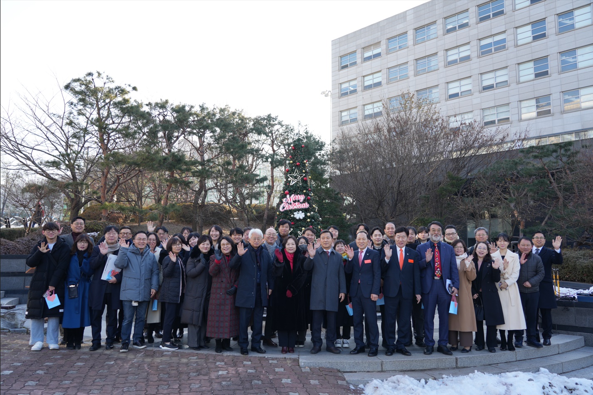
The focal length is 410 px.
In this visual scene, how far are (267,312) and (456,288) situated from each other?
312cm

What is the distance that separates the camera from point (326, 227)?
61.5 feet

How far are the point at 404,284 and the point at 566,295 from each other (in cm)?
418

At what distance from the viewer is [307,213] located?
14484mm

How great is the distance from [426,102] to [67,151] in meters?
20.5

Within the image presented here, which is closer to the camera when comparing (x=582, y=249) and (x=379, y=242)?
(x=379, y=242)

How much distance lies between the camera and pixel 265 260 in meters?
6.75

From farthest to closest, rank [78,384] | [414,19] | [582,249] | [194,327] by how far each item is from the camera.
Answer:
[414,19]
[582,249]
[194,327]
[78,384]

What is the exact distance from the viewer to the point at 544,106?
29.1m

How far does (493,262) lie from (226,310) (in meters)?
4.47

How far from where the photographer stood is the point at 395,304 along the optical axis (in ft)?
21.6

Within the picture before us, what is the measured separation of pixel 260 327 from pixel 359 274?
1853 millimetres

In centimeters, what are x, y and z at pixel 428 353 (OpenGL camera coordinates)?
(208, -247, -641)

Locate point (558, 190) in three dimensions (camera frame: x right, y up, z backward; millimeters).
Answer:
(10396, 289, -16109)

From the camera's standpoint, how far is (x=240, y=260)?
644 cm

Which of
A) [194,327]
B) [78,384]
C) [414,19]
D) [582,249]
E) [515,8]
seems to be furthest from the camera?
[414,19]

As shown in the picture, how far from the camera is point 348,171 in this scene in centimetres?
2138

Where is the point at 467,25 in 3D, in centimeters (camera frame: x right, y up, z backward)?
(1401, 1412, -3322)

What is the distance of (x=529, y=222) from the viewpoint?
21422 millimetres

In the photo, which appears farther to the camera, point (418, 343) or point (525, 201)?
point (525, 201)

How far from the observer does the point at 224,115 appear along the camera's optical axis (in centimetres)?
2420

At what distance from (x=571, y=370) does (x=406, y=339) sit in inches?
109

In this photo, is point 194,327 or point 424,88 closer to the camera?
point 194,327
